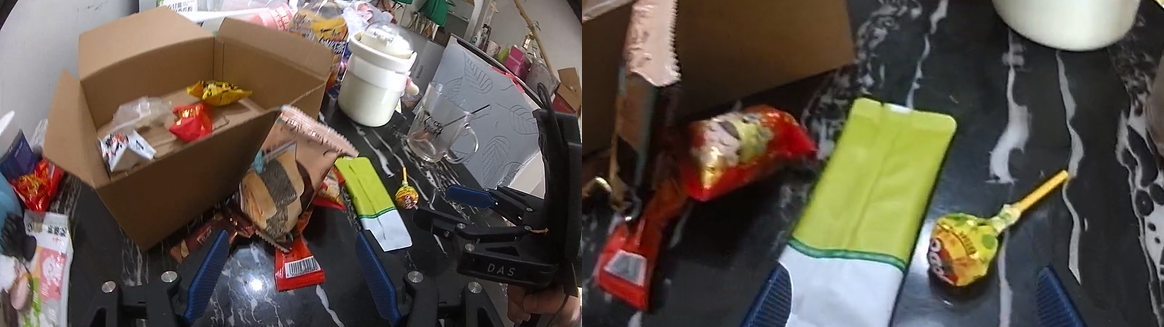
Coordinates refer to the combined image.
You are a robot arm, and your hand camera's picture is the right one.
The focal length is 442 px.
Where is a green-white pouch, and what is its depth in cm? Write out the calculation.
Pixel: (867, 214)
Opposite edges: (801, 214), (913, 250)
Apparent size = sqrt((913 - 801)^2 + (250 - 214)^2) = 118 px
Real size ≈ 4.9 cm
Depth = focal length * real size / apparent size = 442 * 4.9 / 118 = 18.4 cm
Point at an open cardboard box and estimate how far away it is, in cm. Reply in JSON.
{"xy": [752, 29], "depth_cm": 21.0}
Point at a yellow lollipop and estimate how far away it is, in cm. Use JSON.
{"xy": [967, 243], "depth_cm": 15.2}
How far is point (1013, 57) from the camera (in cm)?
25.2
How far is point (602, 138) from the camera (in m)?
0.219
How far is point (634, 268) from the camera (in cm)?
16.2
